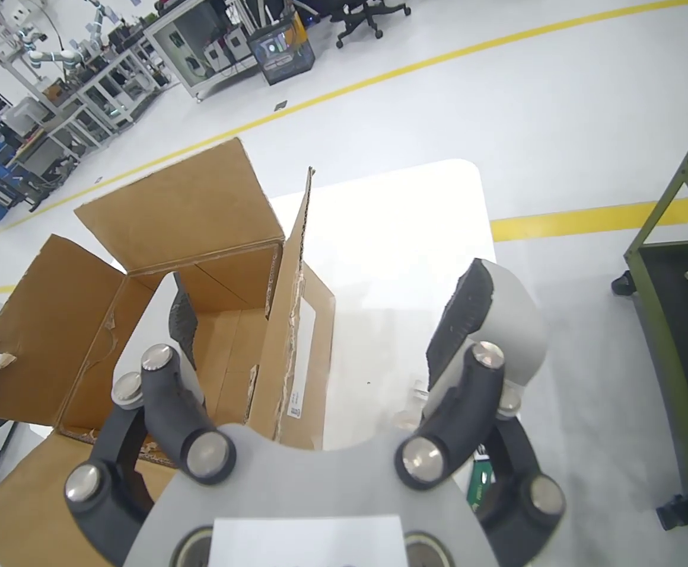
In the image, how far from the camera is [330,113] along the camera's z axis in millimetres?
1963

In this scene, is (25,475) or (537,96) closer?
(25,475)

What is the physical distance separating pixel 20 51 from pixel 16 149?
4.832 feet

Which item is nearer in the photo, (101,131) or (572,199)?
(572,199)

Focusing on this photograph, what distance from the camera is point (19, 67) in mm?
3428

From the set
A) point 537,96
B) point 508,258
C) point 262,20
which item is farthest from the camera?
point 262,20

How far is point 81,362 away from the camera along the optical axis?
0.345m

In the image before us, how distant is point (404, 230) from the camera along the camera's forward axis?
473 mm

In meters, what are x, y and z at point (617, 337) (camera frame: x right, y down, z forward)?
(0.758, 0.152, 0.804)

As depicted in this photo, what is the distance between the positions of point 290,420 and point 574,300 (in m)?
0.952

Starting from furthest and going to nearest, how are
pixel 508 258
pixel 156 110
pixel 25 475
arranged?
1. pixel 156 110
2. pixel 508 258
3. pixel 25 475

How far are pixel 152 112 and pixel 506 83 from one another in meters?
4.682

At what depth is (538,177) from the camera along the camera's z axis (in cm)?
113.7

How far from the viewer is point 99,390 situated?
36.4 cm

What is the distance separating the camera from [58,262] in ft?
1.070

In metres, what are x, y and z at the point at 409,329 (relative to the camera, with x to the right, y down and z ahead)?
(0.085, 0.063, 0.398)

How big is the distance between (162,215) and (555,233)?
45.79 inches

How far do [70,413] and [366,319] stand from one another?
0.403 m

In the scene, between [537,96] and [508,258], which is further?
[537,96]

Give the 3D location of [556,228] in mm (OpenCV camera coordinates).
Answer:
(735, -189, 1005)

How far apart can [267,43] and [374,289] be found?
299.5 cm

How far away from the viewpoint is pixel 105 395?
37.0 cm

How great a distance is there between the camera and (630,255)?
765mm
